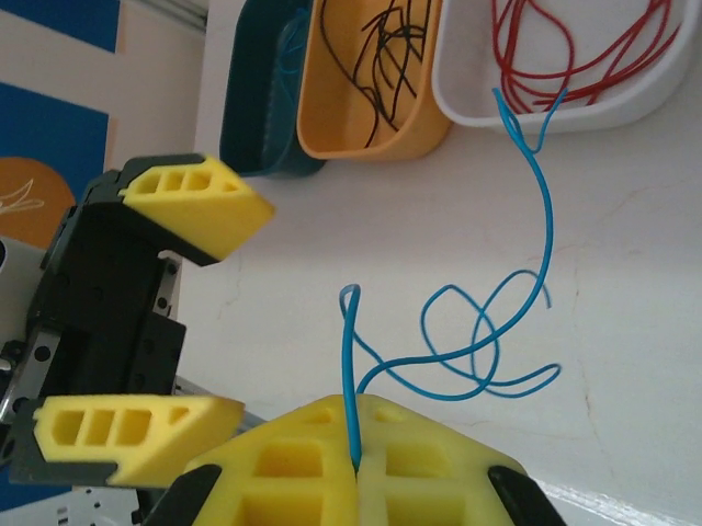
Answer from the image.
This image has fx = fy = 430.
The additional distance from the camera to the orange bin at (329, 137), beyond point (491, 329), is 0.116 m.
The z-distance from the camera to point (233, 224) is 0.189 m.
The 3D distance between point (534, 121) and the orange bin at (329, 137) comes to 0.240 m.
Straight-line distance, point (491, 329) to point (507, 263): 0.054 m.
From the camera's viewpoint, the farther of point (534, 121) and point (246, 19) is point (246, 19).
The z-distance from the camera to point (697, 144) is 0.262 m.
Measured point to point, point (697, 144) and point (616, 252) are 0.078 m apart.
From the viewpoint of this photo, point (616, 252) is 0.288 m away.
